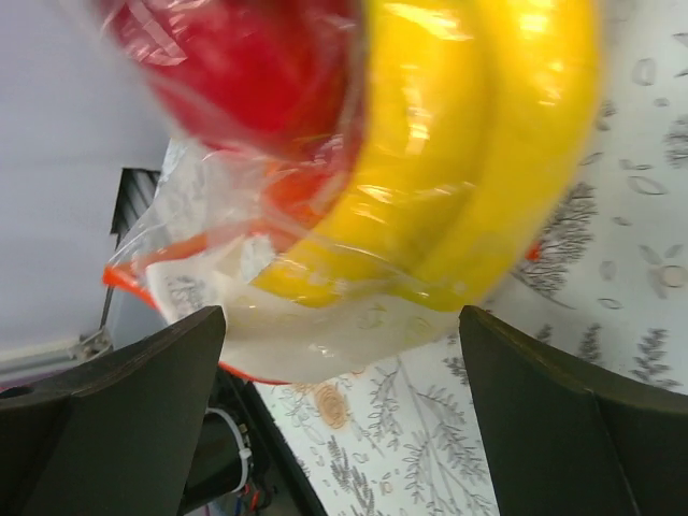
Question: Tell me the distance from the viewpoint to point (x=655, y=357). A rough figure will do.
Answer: 147 mm

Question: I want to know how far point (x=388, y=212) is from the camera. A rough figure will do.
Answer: 127 mm

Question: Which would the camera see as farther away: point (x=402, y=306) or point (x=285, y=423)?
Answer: point (x=285, y=423)

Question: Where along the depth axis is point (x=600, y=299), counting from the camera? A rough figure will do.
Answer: 158 mm

